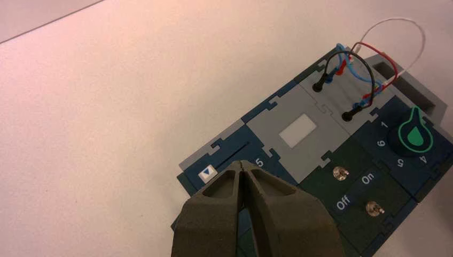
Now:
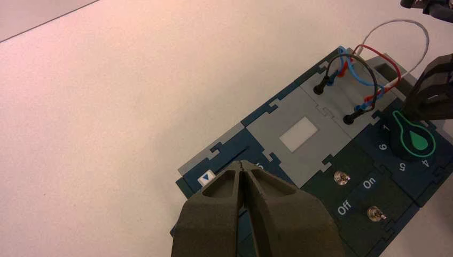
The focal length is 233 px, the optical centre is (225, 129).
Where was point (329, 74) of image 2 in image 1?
[327, 72]
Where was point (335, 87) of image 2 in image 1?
[333, 84]
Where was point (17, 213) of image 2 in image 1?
[19, 209]
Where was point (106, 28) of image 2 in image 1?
[108, 28]
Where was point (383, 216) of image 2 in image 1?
[381, 210]
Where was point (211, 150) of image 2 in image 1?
[212, 146]
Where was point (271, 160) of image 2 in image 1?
[270, 156]
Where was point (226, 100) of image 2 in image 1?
[227, 99]
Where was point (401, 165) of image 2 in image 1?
[399, 161]
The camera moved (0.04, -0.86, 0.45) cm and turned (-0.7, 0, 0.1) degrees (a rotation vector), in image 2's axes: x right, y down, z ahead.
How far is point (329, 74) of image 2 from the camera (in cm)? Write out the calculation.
Match in image 1: (327, 72)
Lens distortion: small
With the camera's turn undone = (327, 72) rotated by (0.7, 0, -0.1) degrees = (327, 69)
Disparity in y = 69 - 74 = -5 px, too small to triangulate
Depth ≈ 32.9 cm
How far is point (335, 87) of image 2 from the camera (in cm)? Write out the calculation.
Match in image 1: (333, 84)
Lens distortion: small
With the camera's turn undone = (333, 84) rotated by (0.7, 0, -0.1) degrees = (333, 81)
Disparity in y = 81 - 87 = -6 px, too small to triangulate
Depth ≈ 32.6 cm
